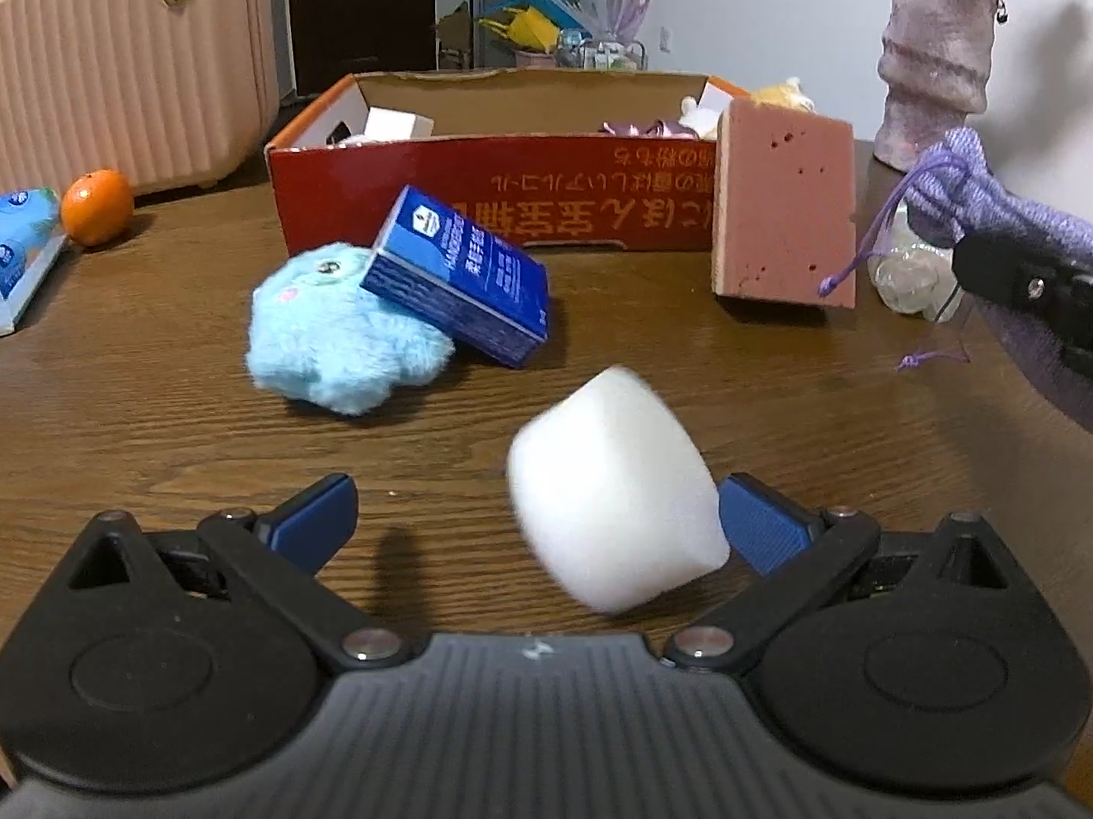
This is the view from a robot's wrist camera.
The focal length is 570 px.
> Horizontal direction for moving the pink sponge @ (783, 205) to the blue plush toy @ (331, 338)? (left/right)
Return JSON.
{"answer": "left"}
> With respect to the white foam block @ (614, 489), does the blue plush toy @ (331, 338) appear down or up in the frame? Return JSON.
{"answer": "up"}
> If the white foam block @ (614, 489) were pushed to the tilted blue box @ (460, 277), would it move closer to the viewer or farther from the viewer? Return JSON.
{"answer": "farther"}
